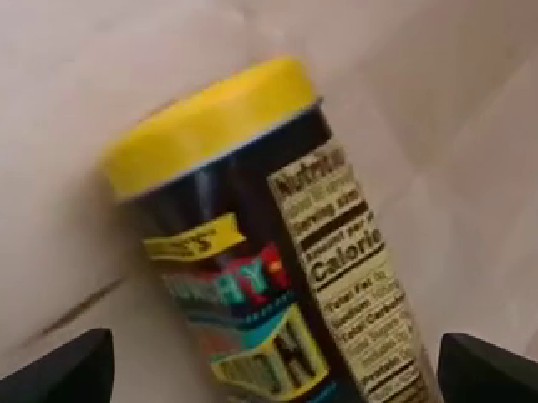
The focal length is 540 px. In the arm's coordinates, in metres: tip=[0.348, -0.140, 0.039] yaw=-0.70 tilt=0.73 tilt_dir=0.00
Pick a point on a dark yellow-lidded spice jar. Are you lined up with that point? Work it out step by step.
Dark yellow-lidded spice jar: at (301, 305)
Spot straight below the gripper: (262, 355)
Error right in the image: about 0.007 m
Error up in the image: about 0.011 m
Image right, in the arm's axes = (cos(yaw), sin(yaw)) = (cos(-0.70), sin(-0.70)) = (0.765, -0.644)
Image up, in the arm's axes = (-sin(yaw), cos(yaw)) = (0.644, 0.765)
Move = error right * image right + error up * image up = 0.007 * (0.765, -0.644) + 0.011 * (0.644, 0.765) = (0.012, 0.004) m
Target = tip + move = (0.348, -0.140) + (0.012, 0.004) = (0.360, -0.136) m
Length of the move = sqrt(0.012^2 + 0.004^2) = 0.013 m
Lined up (within 0.02 m)? 0.013 < 0.02, so yes
